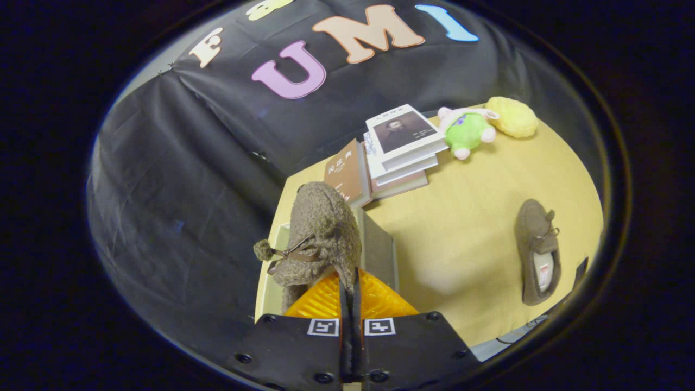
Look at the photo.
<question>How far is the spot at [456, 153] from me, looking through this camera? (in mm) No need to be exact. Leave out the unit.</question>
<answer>383</answer>
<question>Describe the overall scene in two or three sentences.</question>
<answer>A wide-angle view shows a light wooden table with a stack of books, a green toy, a yellow object and brown shoes, one of them at the gripper. Black fabric hangs behind the table, with large colourful letters on it. The gripper's orange fingers and black-and-white markers are at the bottom of the view.</answer>
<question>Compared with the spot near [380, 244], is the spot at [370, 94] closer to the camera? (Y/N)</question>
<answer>N</answer>
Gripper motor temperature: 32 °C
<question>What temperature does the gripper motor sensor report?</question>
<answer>32 °C</answer>
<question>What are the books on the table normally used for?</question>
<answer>Books are normally used for reading.</answer>
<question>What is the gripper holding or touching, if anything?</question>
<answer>The gripper is holding a brown shoe with a bow.</answer>
